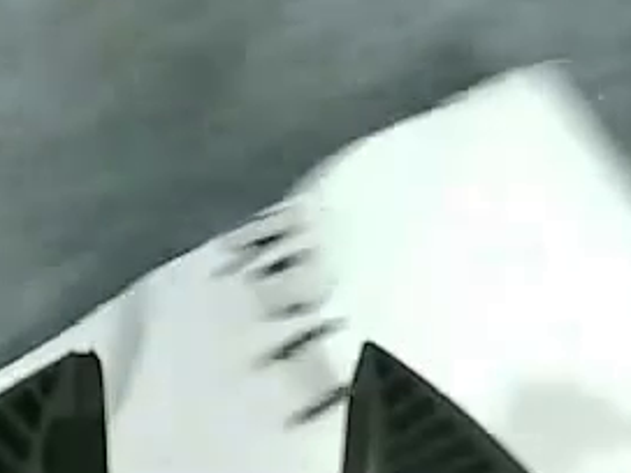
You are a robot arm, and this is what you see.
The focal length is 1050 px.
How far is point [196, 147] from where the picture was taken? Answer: Close to 26.2 cm.
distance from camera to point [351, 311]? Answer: 23.8 cm.
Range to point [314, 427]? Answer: Its depth is about 23.8 cm.
